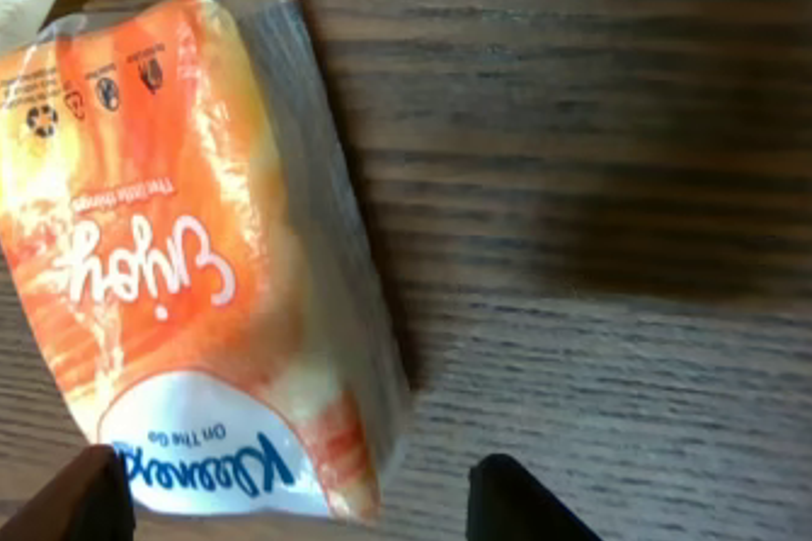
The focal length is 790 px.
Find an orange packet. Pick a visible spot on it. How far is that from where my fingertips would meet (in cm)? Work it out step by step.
Where the fingertips would meet: at (318, 492), depth ≈ 9.5 cm
Orange packet: at (151, 141), depth ≈ 10.3 cm
Ahead = object depth − fingertip depth = 10.3 − 9.5 = 0.8 cm
Right of the fingertips ≈ -2.2 cm
Down from the fingertips ≈ -4.3 cm
Distance = √(ahead² + right² + down²) = √(0.8² + (-2.2)² + (-4.3)²) = 4.9 cm
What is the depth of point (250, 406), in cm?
10.6
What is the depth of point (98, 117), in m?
0.106
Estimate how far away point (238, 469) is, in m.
0.110
